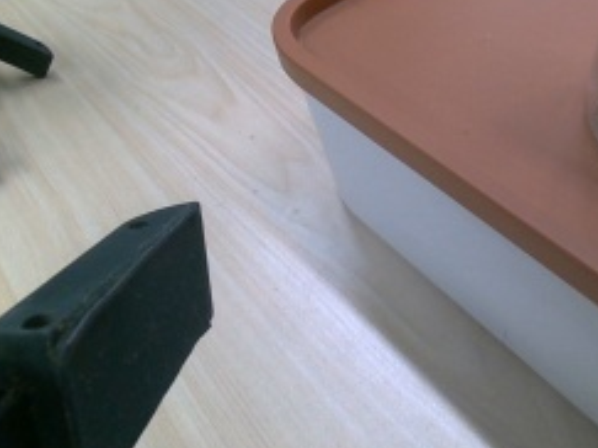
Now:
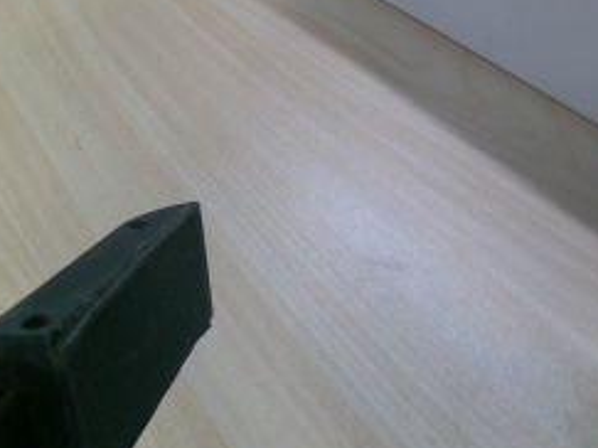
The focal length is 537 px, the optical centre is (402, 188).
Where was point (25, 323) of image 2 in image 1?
on the gripper
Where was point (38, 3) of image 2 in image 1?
[63, 223]
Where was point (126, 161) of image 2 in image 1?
[156, 445]
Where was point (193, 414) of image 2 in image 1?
out of view
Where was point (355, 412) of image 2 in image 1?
out of view
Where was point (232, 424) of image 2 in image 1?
out of view
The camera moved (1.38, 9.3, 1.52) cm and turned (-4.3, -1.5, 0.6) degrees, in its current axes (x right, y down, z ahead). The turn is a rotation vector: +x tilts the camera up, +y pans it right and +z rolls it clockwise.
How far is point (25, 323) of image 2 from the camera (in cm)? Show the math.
Same point in image 1: it moves with the camera, so can't triangulate
Depth by eye: about 5.9 cm
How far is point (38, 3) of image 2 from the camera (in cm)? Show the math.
Same point in image 1: (63, 223)
Lens distortion: small
Without the rotation = (63, 223) rotated by (4.3, 1.5, -0.6) degrees = (83, 186)
Disparity in y = 186 - 3 = 183 px
Pixels from centre = 186 - 188 = -2 px
Depth = (focal length * move down - pixels from centre * move ahead) / disparity = (537 * 9.3 - (-2) * 1.52) / 183 = (4994.1 - (-3.04)) / 183 = 4997.14 / 183 = 27.3 cm
